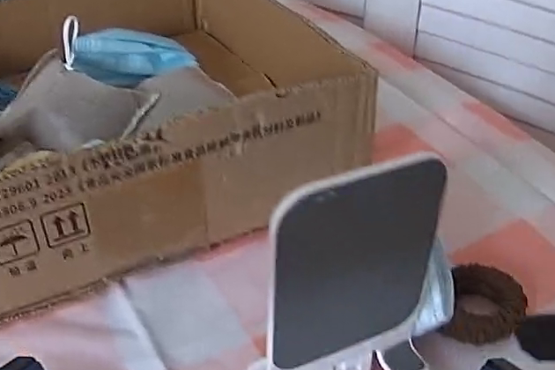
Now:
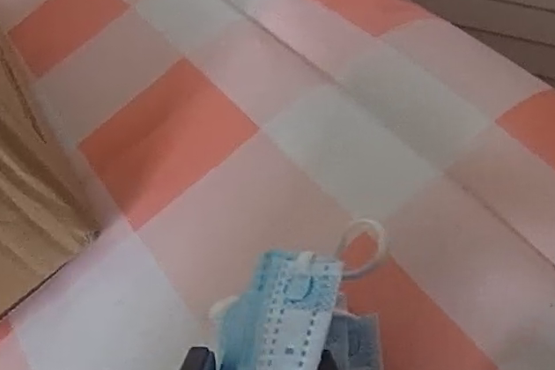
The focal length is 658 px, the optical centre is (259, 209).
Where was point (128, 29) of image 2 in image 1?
hidden
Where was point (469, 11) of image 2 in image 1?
hidden
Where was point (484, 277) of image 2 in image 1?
out of view
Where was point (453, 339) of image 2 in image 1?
out of view
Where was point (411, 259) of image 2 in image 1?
[543, 233]
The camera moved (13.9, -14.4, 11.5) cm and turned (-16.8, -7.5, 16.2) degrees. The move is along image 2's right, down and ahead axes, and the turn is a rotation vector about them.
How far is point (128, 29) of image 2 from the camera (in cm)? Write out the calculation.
Same point in image 1: hidden, so can't triangulate
Depth by eye ≈ 28.5 cm
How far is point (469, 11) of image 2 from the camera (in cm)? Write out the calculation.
Same point in image 1: hidden, so can't triangulate
Depth by eye ≈ 34.2 cm
